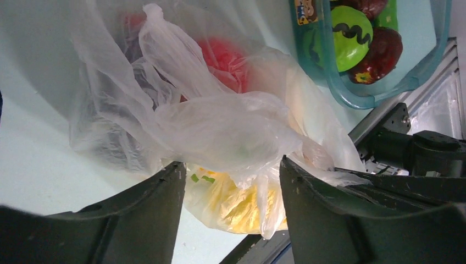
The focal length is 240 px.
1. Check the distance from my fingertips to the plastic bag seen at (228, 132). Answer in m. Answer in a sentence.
Distance from the claw tips to the plastic bag seen at (228, 132) is estimated at 0.019 meters.
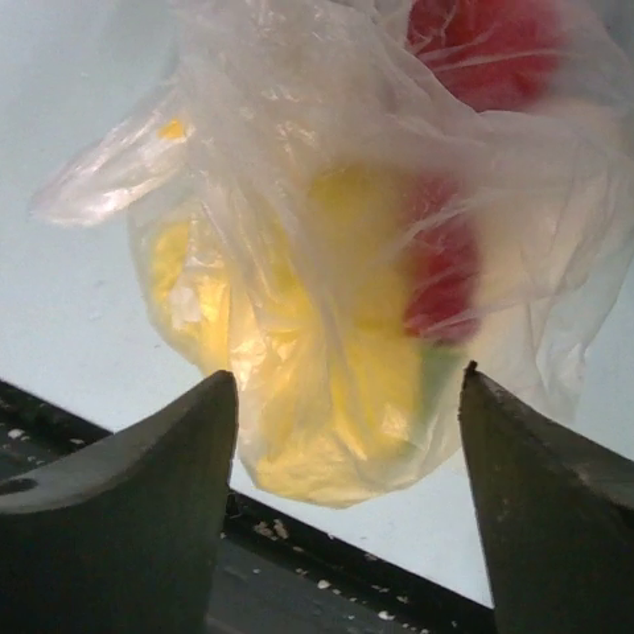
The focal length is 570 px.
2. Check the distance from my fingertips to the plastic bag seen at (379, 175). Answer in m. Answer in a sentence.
Distance from the claw tips to the plastic bag seen at (379, 175) is estimated at 0.058 meters.
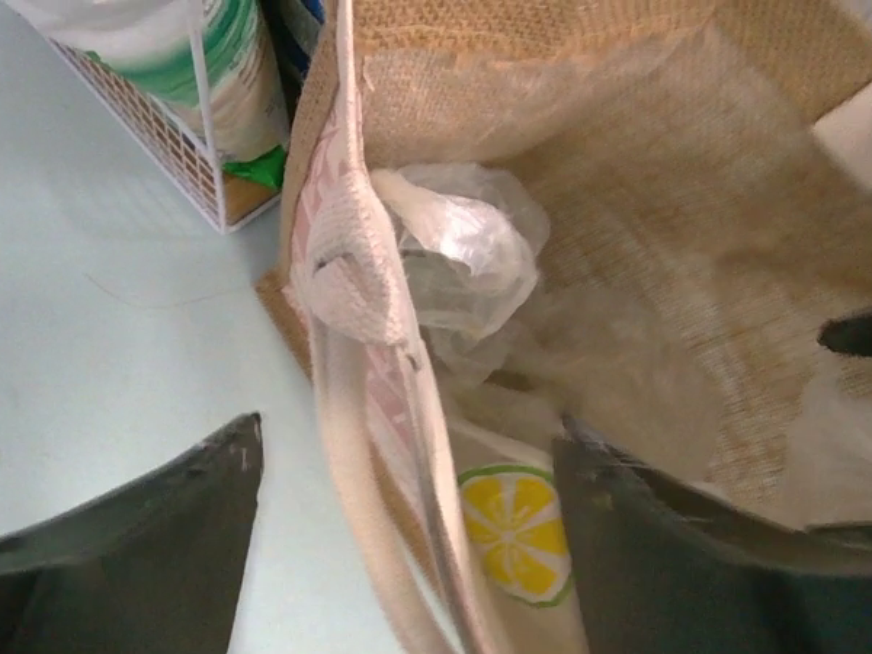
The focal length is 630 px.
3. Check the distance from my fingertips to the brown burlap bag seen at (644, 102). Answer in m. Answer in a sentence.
Distance from the claw tips to the brown burlap bag seen at (644, 102) is estimated at 0.176 meters.
